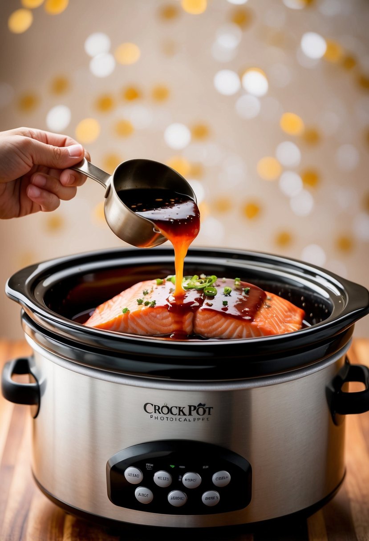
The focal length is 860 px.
Work out how far the salmon fillet is from the camera's viewpoint.
1. 18.2 in 2. 25.5 in 3. 50.3 in 4. 35.8 in

4

Compared with the stainless steel cooker body @ (221,420), is the metal measuring cup closer to the camera?
1. Yes 2. No

2

How far is the control panel @ (179,478) from the metal measuring cup @ (135,180)?
1. 8.3 in 2. 13.0 in 3. 5.3 in 4. 3.4 in

2

Next, the distance between the stainless steel cooker body @ (221,420) and the salmon fillet @ (197,311).
1. 6.5 in 2. 3.8 in

1

Estimate depth: the control panel.
1. 63.6 in 2. 30.5 in

2

Not the pixel distance, the real one: how far is the surface at (251,379) from the surface at (259,365)? Use inches.

0.8 in

Say the depth of the surface at (251,379).
1. 30.3 in 2. 45.4 in 3. 20.3 in

1

